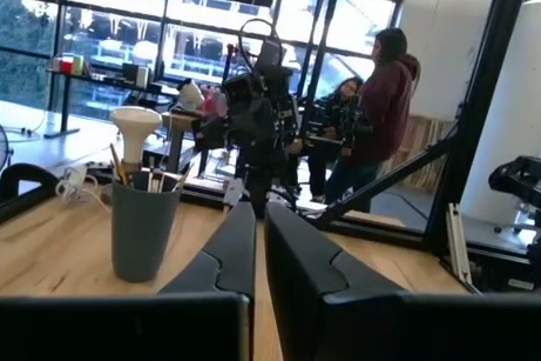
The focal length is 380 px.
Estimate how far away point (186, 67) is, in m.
4.434
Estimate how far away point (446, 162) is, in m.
0.716
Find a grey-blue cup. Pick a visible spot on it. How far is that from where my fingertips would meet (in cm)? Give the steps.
Where the fingertips would meet: at (260, 222), depth ≈ 11.0 cm
Grey-blue cup: at (143, 212), depth ≈ 43.5 cm
Forward = object depth − fingertip depth = 43.5 − 11.0 = 32.5 cm
Right of the fingertips ≈ -10.4 cm
Down from the fingertips ≈ 4.6 cm
Distance = √(forward² + right² + down²) = √(32.5² + (-10.4)² + 4.6²) = 34.4 cm
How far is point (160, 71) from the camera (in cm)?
447.3
